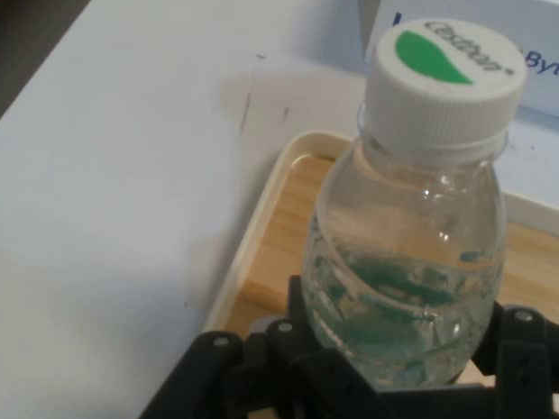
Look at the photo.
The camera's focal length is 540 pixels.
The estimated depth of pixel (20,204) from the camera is eleven inches.
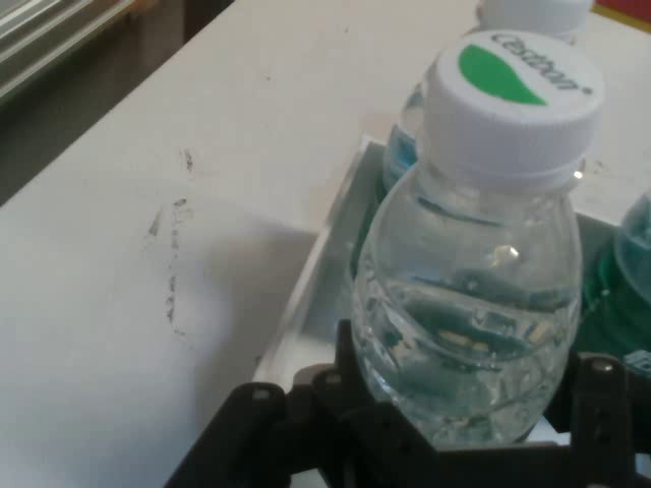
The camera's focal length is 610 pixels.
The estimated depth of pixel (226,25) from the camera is nineteen inches.
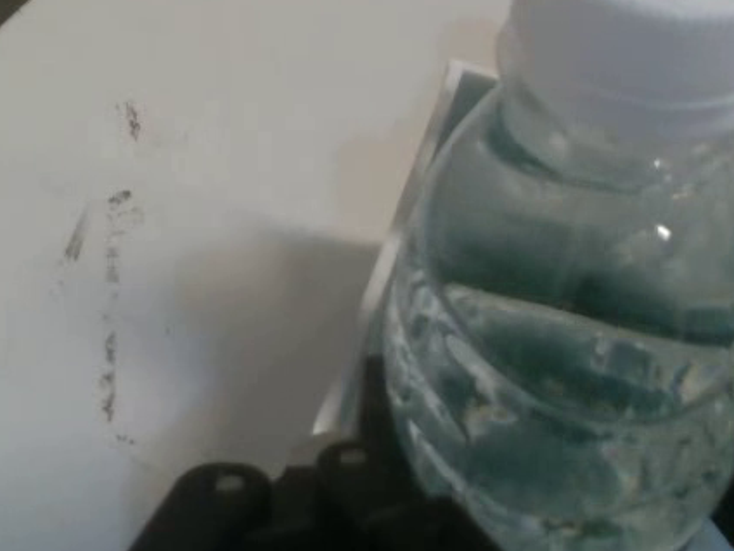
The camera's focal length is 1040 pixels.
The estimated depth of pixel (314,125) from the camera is fourteen inches.
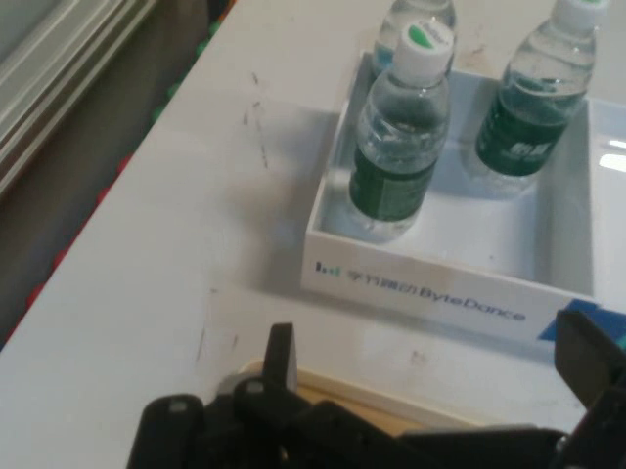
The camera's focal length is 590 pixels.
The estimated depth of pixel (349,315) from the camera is eighteen inches.
